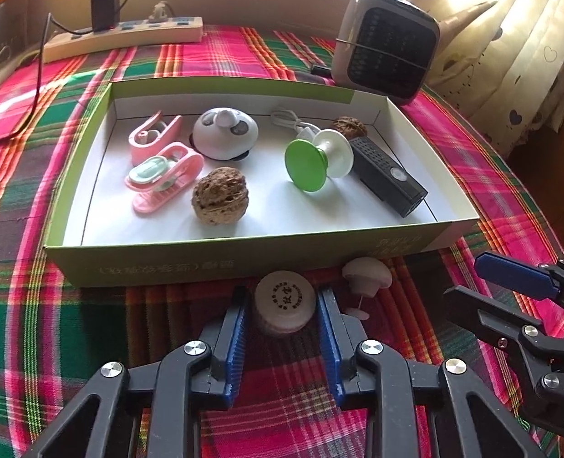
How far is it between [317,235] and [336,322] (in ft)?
0.121

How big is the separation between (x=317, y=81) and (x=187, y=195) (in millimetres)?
229

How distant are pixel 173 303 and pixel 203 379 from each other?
0.189 feet

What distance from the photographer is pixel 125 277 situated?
10.7 cm

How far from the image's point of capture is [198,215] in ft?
0.442

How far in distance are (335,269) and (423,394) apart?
91 millimetres

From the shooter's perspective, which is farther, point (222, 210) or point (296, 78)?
point (296, 78)

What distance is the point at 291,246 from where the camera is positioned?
4.60 inches

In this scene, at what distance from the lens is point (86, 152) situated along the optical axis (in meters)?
0.126

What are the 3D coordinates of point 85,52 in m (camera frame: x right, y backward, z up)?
(-0.276, -0.262, 0.247)

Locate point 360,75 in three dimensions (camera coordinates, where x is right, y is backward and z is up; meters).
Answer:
(0.089, -0.273, 0.172)

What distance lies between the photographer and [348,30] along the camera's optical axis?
0.241m

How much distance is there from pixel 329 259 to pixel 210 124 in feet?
0.373

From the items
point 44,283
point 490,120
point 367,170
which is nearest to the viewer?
point 44,283

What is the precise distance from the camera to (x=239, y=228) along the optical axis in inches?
5.90

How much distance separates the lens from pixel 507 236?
0.215 m

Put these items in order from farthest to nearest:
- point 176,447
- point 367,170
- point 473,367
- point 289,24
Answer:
point 289,24, point 367,170, point 473,367, point 176,447

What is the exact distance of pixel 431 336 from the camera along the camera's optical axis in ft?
0.449

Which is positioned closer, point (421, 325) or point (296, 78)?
point (421, 325)

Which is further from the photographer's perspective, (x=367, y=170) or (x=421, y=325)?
(x=367, y=170)

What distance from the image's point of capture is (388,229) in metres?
0.126

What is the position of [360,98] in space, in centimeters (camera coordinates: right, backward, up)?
(7.2, -22.8, 11.8)

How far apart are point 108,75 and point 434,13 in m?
0.624
